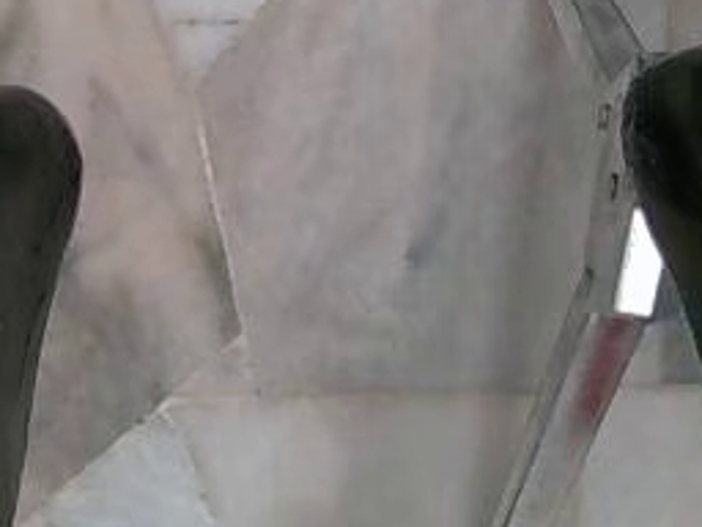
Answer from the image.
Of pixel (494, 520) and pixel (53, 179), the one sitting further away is pixel (494, 520).
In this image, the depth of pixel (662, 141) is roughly 10.2 cm.
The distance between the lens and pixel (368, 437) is 65.9 cm.
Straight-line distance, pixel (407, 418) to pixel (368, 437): 2.4 cm.
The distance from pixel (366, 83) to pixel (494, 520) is 25.4 cm.
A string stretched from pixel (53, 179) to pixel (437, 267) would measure 57.3 cm.
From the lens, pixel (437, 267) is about 66.4 cm away.
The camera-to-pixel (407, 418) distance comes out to 65.9 cm.
